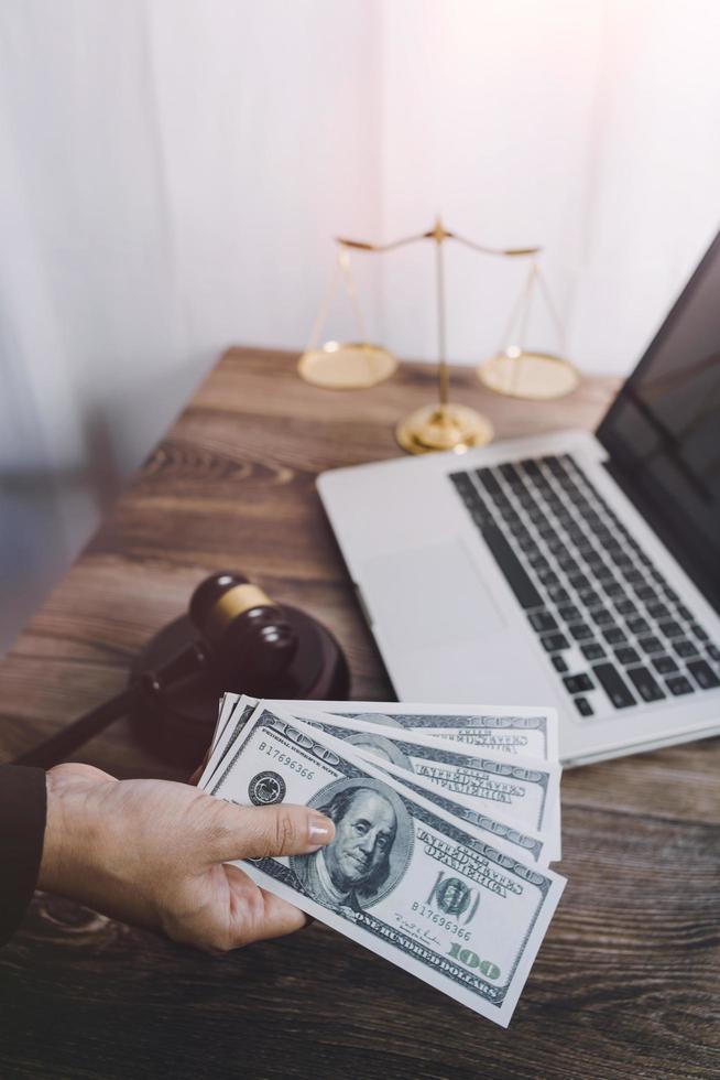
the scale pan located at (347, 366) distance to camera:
110.7 cm.
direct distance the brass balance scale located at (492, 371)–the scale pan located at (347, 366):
13.6 cm.
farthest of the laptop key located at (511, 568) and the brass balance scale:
The brass balance scale.
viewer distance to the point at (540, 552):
86.0 cm.
